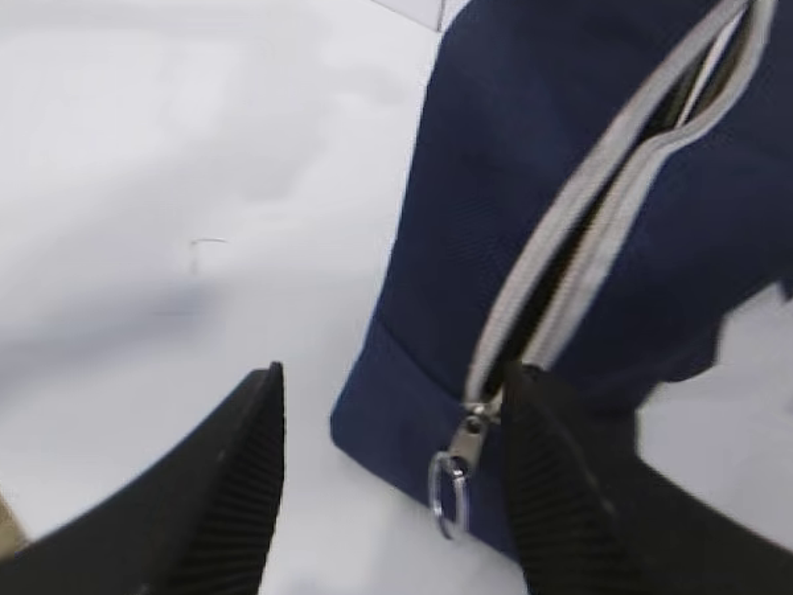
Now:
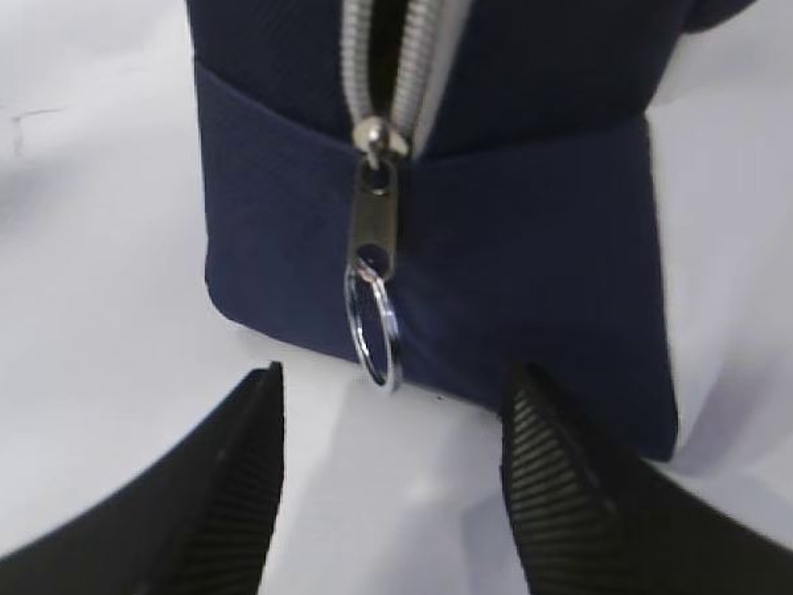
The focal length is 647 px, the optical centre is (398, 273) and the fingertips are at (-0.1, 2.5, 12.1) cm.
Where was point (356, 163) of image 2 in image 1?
[463, 416]
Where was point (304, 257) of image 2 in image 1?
[409, 436]
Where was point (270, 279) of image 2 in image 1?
[379, 436]
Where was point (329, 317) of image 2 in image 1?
[413, 474]
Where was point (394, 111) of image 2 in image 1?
[492, 401]
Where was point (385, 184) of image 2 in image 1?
[478, 432]
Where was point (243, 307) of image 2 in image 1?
[353, 446]
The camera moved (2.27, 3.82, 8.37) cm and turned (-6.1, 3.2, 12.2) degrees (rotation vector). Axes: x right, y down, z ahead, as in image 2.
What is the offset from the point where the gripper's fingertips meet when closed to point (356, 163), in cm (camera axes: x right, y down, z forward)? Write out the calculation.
Match in image 1: (463, 416)
Lens distortion: small
Corrected for the turn = (463, 416) rotated by (6.1, -3.2, -12.2) degrees = (447, 332)
Shift in y = 332 - 163 = 169 px
Pixels from centre = 332 - 273 = 59 px
Depth = (focal length × move down - pixels from centre × move ahead) / shift = (647 × 3.82 - 59 × 8.37) / 169 = (2471.54 - 493.83) / 169 = 1977.71 / 169 = 11.7 cm
Right of the camera = (x - centre x) × depth / focal length = (356 - 398) × 11.7 / 647 = -0.8 cm
Down from the camera = (y - centre y) × depth / focal length = (163 - 273) × 11.7 / 647 = -2.0 cm
Offset = (right, down, depth) - fingertips = (-0.8, -2.0, 11.7) - (-0.1, 2.5, 12.1) = (-0.7, -4.5, -0.4) cm
Between the fingers? no
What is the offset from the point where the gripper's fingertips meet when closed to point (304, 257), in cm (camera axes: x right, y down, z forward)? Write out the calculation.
Match in image 1: (409, 436)
Lens distortion: small
Corrected for the turn = (409, 436) rotated by (6.1, -3.2, -12.2) degrees = (400, 363)
Shift in y = 363 - 257 = 106 px
Pixels from centre = 363 - 273 = 90 px
Depth = (focal length × move down - pixels from centre × move ahead) / shift = (647 × 3.82 - 90 × 8.37) / 106 = (2471.54 - 753.3) / 106 = 1718.24 / 106 = 16.2 cm
Right of the camera = (x - centre x) × depth / focal length = (304 - 398) × 16.2 / 647 = -2.4 cm
Down from the camera = (y - centre y) × depth / focal length = (257 - 273) × 16.2 / 647 = -0.4 cm
Offset = (right, down, depth) - fingertips = (-2.4, -0.4, 16.2) - (-0.1, 2.5, 12.1) = (-2.3, -2.9, 4.1) cm
Between the fingers? no
